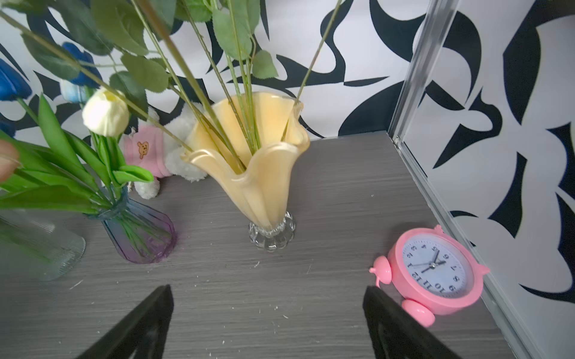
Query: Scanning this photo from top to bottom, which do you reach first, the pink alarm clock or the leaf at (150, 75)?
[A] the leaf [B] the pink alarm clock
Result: [A]
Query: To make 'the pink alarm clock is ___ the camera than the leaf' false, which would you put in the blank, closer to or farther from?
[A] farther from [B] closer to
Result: [B]
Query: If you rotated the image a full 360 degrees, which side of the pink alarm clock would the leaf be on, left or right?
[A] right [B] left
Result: [B]
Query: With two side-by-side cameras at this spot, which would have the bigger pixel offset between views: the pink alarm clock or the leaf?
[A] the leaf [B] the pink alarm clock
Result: [A]
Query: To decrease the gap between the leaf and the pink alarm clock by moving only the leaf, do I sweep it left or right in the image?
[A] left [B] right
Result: [B]
